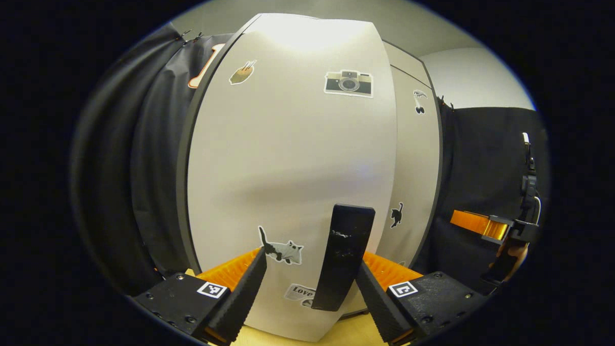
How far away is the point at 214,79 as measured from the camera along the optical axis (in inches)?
6.76

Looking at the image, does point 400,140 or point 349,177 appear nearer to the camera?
point 349,177

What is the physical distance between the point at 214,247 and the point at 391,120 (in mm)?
273

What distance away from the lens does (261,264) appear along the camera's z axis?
11.8cm

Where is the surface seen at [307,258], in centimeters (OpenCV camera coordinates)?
(0.0, 10.4, 15.2)

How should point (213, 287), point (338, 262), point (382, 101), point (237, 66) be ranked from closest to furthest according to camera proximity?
1. point (213, 287)
2. point (338, 262)
3. point (382, 101)
4. point (237, 66)

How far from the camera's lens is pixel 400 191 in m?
0.27

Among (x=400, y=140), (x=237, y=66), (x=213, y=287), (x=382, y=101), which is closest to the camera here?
(x=213, y=287)

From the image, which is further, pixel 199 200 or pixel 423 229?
pixel 423 229

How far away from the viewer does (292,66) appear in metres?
0.16

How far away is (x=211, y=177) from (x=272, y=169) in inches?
3.13

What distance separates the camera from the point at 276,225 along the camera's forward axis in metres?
0.16

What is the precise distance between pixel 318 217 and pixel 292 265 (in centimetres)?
7.5

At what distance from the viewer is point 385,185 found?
5.69 inches

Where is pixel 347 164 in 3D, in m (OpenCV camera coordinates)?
(0.037, -0.010, 0.150)

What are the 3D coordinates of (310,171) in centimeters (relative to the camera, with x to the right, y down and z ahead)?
(0.3, -0.2, 15.4)

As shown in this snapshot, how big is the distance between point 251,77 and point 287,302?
0.34 m

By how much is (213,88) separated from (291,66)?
0.11m

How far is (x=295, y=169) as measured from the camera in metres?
0.16

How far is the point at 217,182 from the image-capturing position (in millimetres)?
168

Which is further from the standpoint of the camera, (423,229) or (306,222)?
(423,229)

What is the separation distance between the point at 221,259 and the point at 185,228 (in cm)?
7.4

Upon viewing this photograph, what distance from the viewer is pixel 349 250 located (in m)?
0.11
